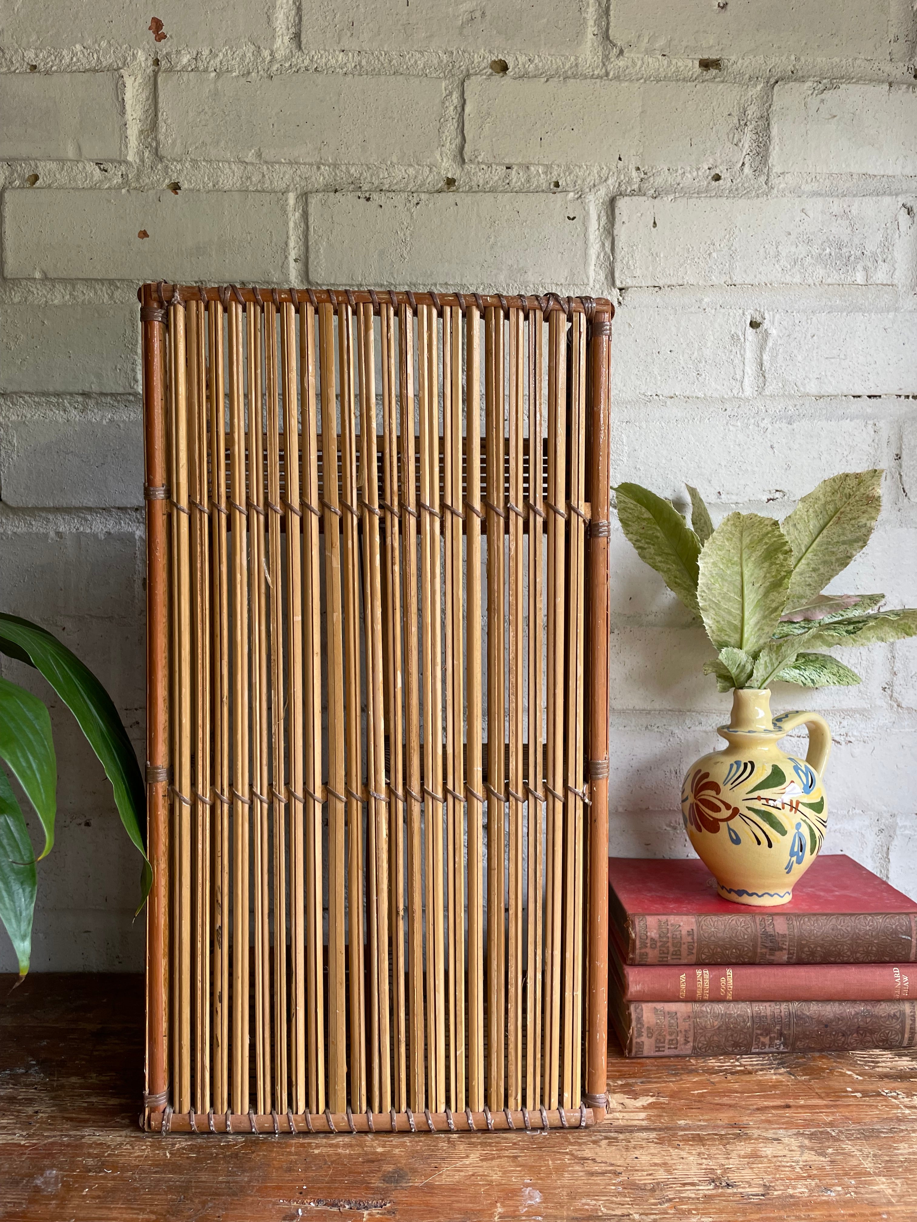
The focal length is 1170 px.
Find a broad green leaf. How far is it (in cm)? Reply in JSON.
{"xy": [744, 581], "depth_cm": 81.4}
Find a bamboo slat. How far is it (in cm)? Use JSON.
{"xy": [374, 706], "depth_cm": 72.6}
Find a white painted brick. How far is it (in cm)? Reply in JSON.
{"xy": [298, 119], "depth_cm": 89.1}
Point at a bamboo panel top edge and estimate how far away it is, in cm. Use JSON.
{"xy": [375, 298], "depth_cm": 71.5}
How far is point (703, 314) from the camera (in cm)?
91.2
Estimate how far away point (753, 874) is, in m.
0.812
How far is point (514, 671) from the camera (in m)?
0.728
